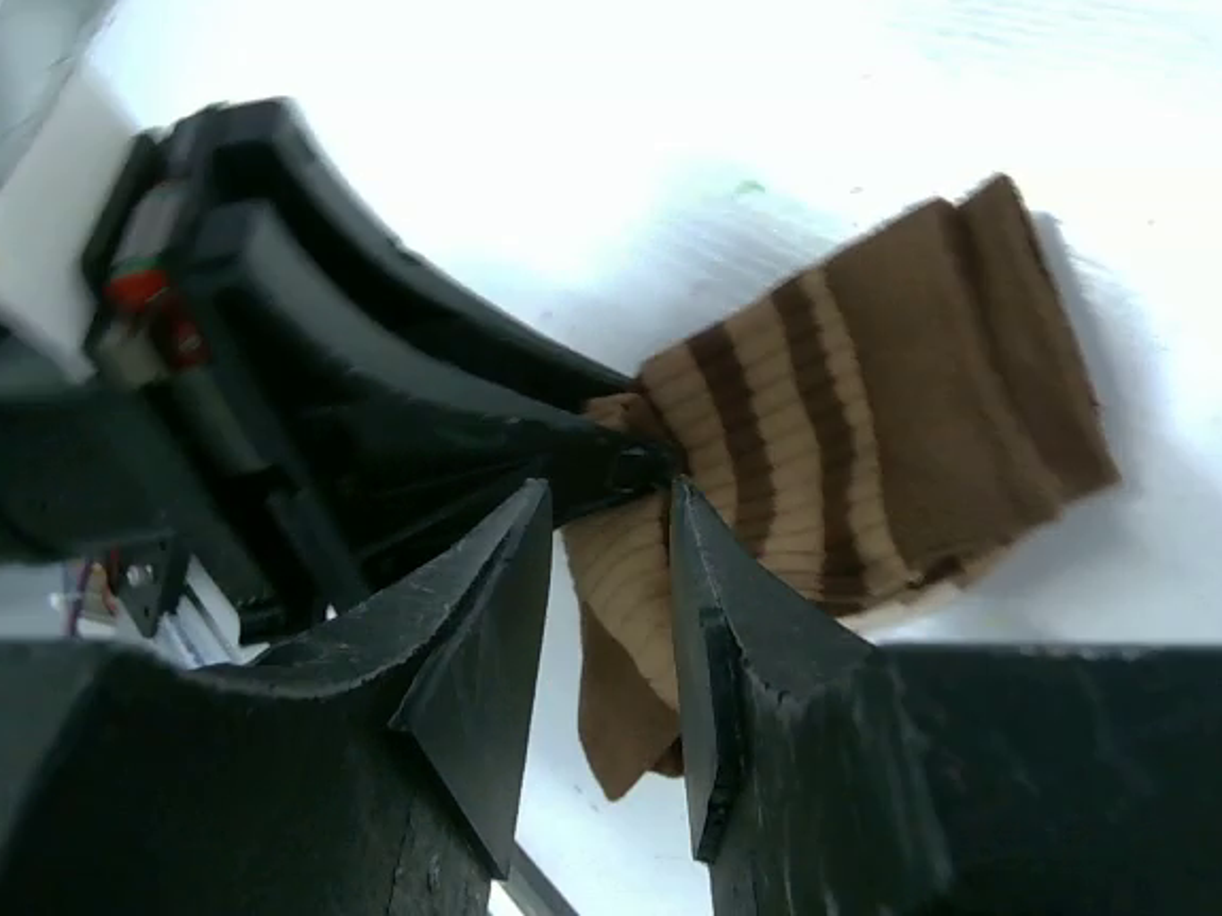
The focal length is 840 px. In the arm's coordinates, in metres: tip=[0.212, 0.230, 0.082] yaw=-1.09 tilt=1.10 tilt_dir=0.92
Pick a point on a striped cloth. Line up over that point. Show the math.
Striped cloth: at (887, 417)
Where the gripper would land: (771, 494)
Offset right in the image ≈ 0.029 m
Offset up in the image ≈ 0.017 m
Image right, in the arm's axes = (cos(yaw), sin(yaw)) = (cos(-1.09), sin(-1.09)) = (0.462, -0.887)
Image up, in the arm's axes = (-sin(yaw), cos(yaw)) = (0.887, 0.462)
Move = offset right × image right + offset up × image up = 0.029 × (0.462, -0.887) + 0.017 × (0.887, 0.462) = (0.028, -0.018) m
Goal = tip + move = (0.212, 0.230) + (0.028, -0.018) = (0.240, 0.212) m
Length of the move = √(0.028² + (-0.018)²) = 0.033 m
Lined up before the move (within 0.02 m)? 0.033 ≥ 0.02, so no
